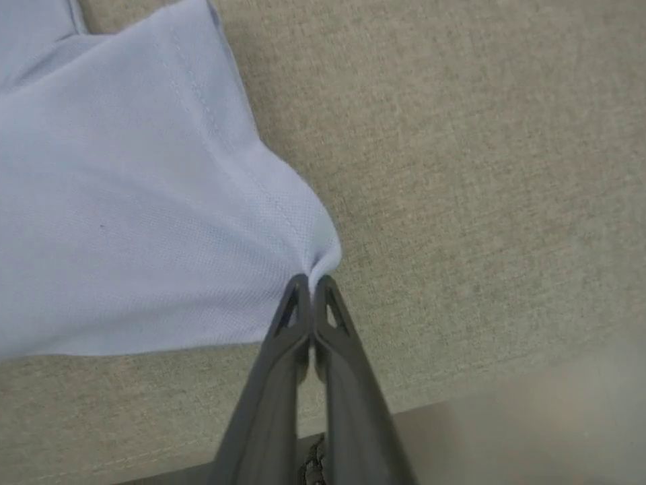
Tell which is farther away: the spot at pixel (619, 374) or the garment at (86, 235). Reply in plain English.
I think the spot at pixel (619, 374).

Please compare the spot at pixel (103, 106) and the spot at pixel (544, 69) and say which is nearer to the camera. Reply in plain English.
The spot at pixel (103, 106) is in front.

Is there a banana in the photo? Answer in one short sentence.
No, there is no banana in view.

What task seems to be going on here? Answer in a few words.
Folding or arranging fabric

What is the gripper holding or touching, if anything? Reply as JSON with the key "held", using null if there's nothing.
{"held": "light blue cloth"}

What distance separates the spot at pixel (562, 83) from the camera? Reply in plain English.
Approximately 14.8 cm.

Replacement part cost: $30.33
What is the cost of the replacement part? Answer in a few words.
$30.33

